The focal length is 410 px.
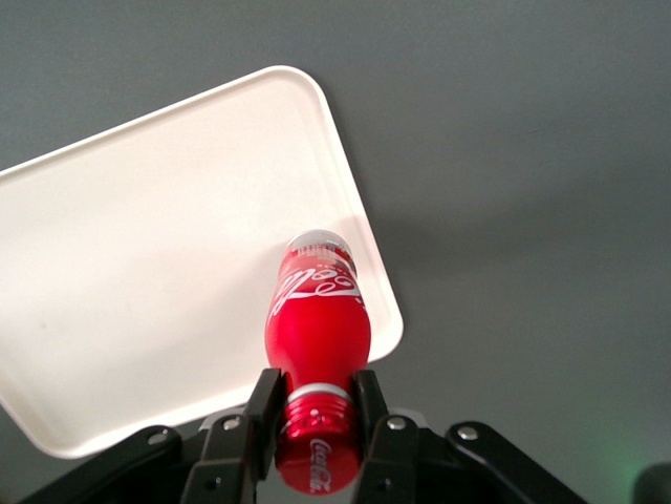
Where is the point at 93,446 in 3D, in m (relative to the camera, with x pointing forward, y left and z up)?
(0.400, 0.246, -0.194)

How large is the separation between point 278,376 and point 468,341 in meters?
0.283

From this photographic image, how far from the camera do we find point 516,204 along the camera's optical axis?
13.62 inches

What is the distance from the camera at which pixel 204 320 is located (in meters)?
0.364

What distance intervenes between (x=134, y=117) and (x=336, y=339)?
0.255 metres

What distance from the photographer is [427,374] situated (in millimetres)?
395

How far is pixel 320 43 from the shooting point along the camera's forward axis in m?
0.298

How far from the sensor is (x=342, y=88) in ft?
1.015

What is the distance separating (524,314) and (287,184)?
0.821 ft

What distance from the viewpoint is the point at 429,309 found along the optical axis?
1.224 ft

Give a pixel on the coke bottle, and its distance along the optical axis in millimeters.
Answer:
(317,336), 161 millimeters

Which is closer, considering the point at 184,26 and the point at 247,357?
the point at 184,26

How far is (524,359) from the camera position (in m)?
0.396

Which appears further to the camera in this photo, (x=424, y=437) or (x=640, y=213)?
(x=640, y=213)

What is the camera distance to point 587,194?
347 mm

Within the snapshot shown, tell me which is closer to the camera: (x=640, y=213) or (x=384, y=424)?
(x=384, y=424)

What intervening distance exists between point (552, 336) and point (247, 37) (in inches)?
14.76

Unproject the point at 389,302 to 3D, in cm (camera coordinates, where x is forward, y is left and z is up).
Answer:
(36.6, -4.4, -4.5)
